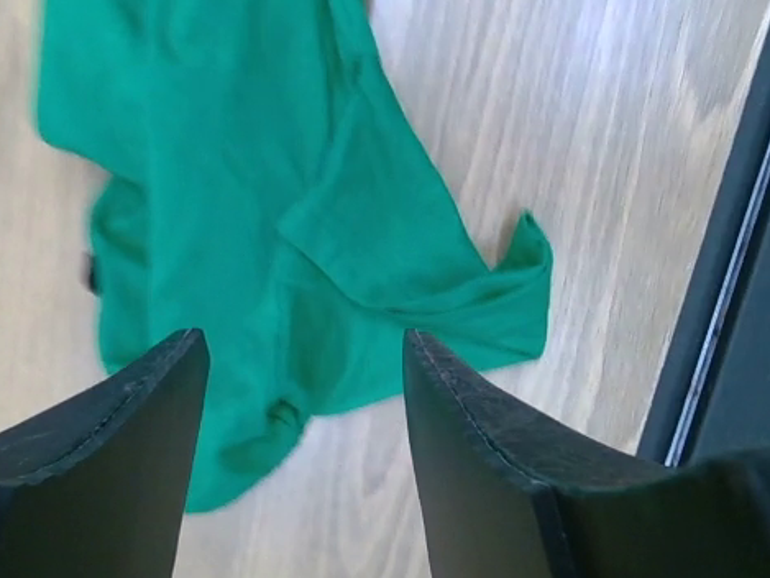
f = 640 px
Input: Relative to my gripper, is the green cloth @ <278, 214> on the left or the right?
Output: Left.
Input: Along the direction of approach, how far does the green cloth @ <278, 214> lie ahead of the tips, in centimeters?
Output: 11.8 centimeters.
